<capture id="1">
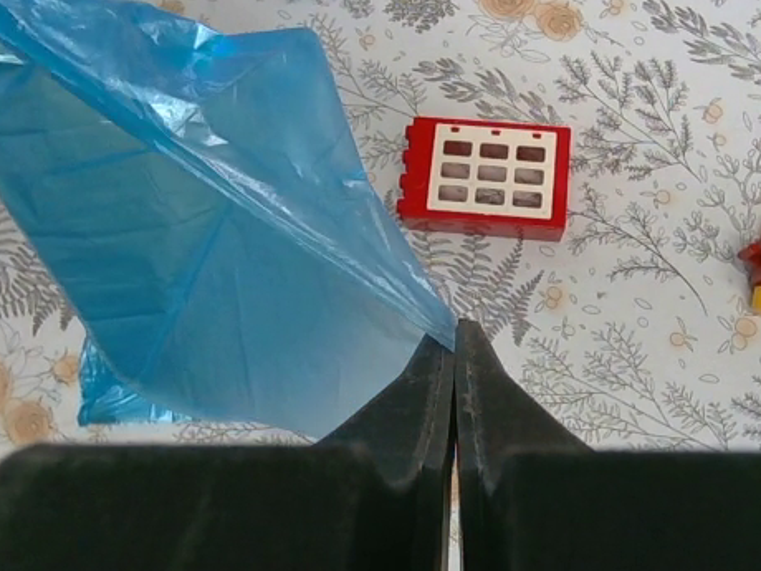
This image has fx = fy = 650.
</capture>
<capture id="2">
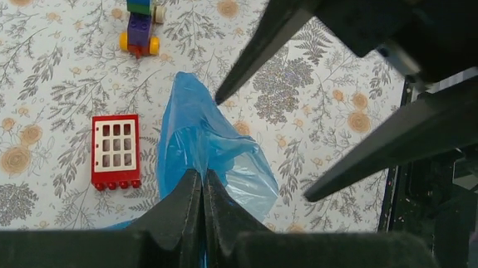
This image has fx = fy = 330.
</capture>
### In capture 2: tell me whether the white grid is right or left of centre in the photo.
left

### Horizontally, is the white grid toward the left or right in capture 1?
right

